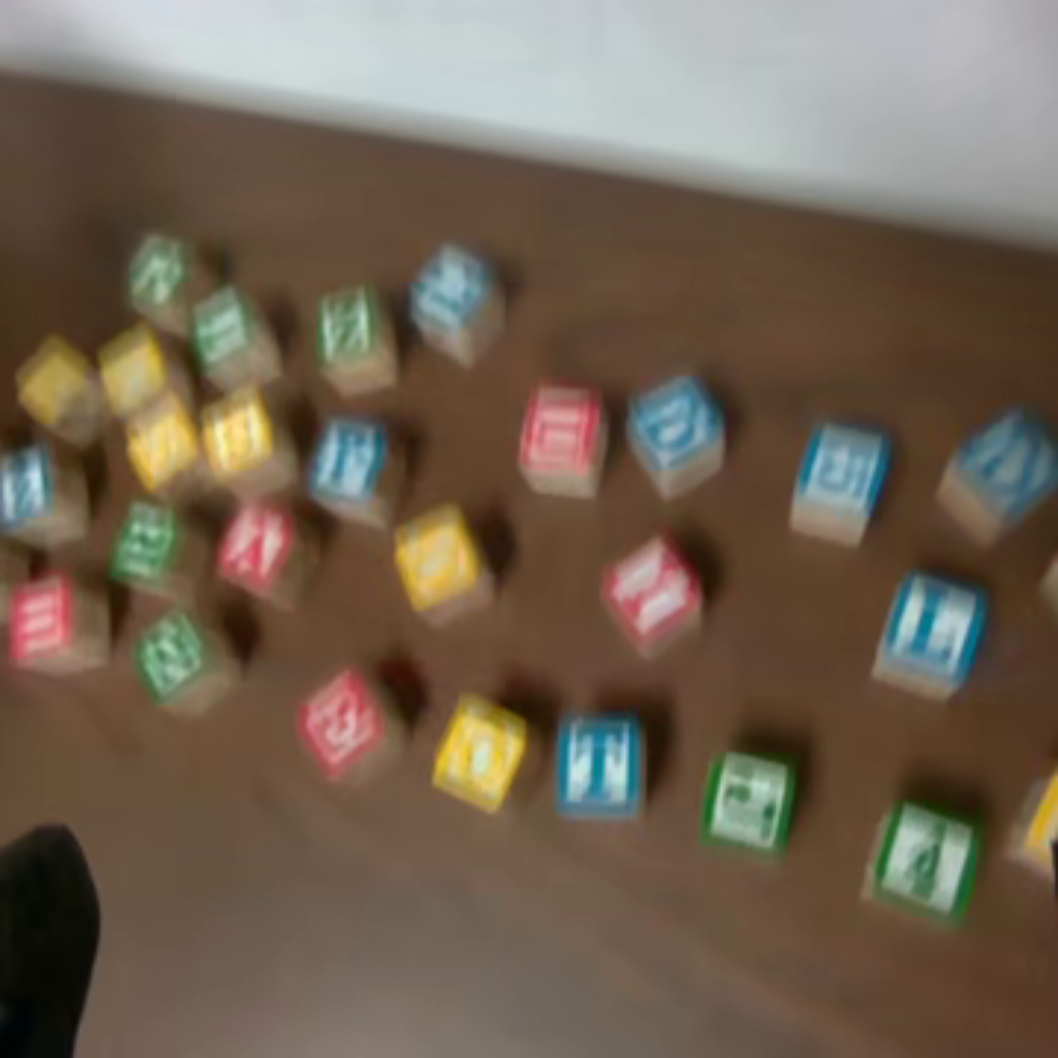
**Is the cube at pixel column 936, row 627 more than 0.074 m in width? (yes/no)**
No.

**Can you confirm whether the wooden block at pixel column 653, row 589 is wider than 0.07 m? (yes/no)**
No.

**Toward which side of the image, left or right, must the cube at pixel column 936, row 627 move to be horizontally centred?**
Left.

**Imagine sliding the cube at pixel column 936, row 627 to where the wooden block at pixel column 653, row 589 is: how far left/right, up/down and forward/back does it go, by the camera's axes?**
Left: 0.101 m, up: 0.012 m, forward: 0.027 m.

